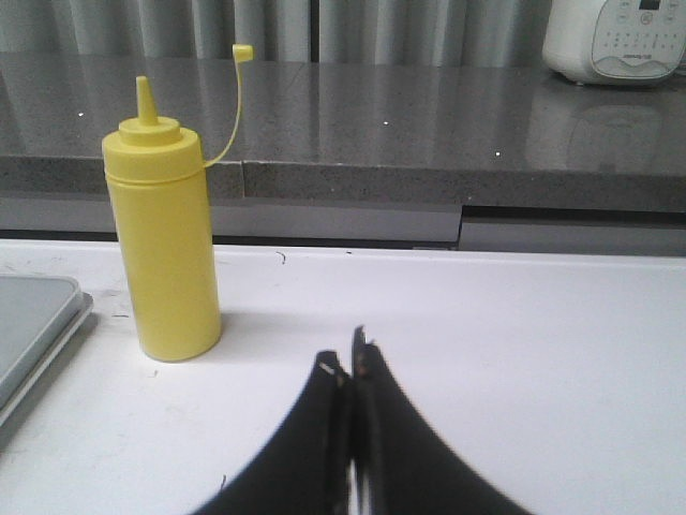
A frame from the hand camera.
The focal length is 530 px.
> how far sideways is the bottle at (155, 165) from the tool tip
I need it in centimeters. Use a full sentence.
Laterally, the bottle at (155, 165) lies away from the gripper tips by 11.8cm to the left.
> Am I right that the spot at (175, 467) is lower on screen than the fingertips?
Yes.
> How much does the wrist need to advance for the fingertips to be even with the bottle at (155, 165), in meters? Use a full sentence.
The approach depth from the fingertips to the bottle at (155, 165) is about 0.224m.
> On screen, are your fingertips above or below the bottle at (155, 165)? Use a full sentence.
In the camera image, the fingertips are below the bottle at (155, 165).
